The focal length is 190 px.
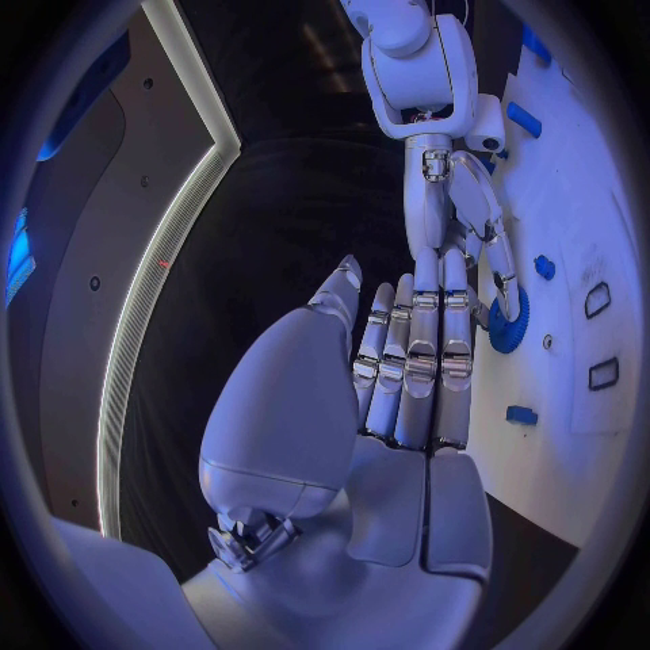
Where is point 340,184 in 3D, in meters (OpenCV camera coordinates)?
(0.059, -0.531, 0.758)

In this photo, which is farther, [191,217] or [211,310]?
[191,217]

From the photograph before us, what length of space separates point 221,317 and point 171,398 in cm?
41.5

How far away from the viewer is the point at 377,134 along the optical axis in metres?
0.82

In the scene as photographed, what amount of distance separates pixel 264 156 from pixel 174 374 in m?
1.18

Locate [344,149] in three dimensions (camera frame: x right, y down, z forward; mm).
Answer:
(91, -782, 828)

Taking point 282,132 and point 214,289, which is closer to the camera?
point 214,289

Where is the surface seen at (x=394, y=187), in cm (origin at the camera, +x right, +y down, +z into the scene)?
(29.6, -49.6, 69.4)

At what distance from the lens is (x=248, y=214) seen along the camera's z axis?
836 mm

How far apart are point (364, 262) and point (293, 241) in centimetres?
30.6

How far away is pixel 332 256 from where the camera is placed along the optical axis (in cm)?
66.8

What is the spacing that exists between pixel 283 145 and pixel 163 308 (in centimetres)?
111.4

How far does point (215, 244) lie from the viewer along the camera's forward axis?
833mm

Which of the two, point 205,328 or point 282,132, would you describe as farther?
point 282,132

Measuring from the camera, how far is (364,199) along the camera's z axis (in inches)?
27.90

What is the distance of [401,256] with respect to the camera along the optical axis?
2.010 feet

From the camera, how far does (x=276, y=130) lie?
3.311 ft

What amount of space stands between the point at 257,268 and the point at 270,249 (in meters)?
0.08

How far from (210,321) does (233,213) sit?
0.52 meters

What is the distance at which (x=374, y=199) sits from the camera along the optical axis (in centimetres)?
69.9

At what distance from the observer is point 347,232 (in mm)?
683
